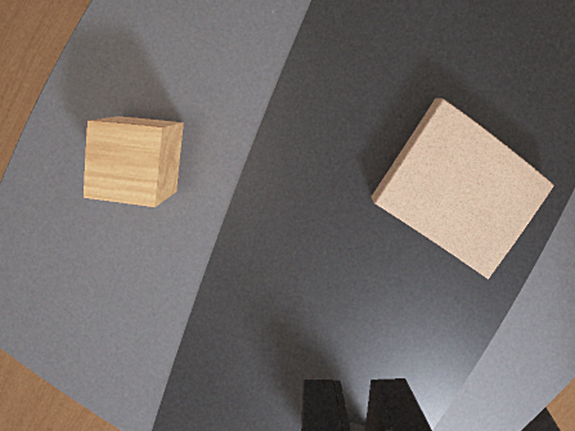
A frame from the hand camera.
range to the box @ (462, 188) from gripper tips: 9 inches
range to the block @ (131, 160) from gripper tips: 9 inches
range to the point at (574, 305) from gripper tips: 12 inches
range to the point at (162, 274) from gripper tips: 10 inches
